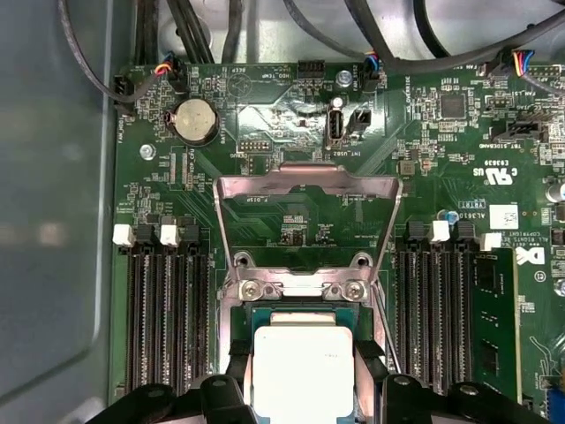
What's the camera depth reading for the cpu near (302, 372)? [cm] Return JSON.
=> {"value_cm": 14.4}
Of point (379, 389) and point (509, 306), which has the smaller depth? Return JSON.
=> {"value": "point (379, 389)"}
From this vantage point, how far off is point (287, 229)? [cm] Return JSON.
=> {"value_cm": 16.4}
